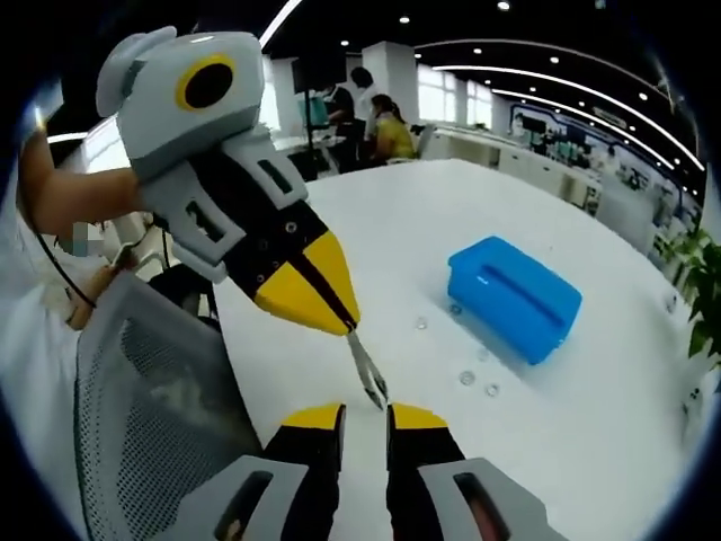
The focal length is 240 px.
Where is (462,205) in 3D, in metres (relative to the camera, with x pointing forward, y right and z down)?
(0.537, 0.248, -0.206)

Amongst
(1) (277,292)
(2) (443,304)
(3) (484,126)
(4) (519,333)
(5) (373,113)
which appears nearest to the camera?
(1) (277,292)

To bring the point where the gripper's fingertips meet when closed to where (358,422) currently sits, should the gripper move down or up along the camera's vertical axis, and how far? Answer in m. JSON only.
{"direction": "down", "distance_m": 0.058}

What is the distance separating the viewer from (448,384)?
21.1 cm

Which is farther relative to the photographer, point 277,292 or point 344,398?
point 344,398

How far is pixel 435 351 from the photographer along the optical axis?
0.794ft

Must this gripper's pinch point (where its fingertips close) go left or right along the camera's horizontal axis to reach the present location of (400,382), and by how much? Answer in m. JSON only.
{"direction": "right", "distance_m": 0.032}

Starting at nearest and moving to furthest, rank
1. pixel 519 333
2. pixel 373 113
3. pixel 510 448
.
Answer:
1. pixel 510 448
2. pixel 519 333
3. pixel 373 113

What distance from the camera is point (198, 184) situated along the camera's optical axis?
0.083 meters

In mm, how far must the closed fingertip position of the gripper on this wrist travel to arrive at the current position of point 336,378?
107

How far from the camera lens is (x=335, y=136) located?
1991 millimetres

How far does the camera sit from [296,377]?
0.738 feet

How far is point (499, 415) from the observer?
179 millimetres

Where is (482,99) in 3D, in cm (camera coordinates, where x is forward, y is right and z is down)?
(370.9, 275.9, -436.4)

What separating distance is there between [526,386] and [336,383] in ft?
0.666

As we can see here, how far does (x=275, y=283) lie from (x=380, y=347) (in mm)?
176

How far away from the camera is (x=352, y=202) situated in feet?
1.832

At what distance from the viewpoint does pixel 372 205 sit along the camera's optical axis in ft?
1.757

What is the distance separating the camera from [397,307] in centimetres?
29.3

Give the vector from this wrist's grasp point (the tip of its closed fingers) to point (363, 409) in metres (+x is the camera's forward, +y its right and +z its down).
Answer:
(0.073, -0.004, 0.050)

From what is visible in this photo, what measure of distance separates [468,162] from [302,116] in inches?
54.16

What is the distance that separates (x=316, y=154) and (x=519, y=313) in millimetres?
2373

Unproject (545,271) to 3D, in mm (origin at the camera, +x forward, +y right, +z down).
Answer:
(259, 251, -23)

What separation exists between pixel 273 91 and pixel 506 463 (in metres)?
4.765

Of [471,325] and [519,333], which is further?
[471,325]

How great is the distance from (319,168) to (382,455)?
2.488 metres

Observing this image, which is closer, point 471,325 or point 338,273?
point 338,273
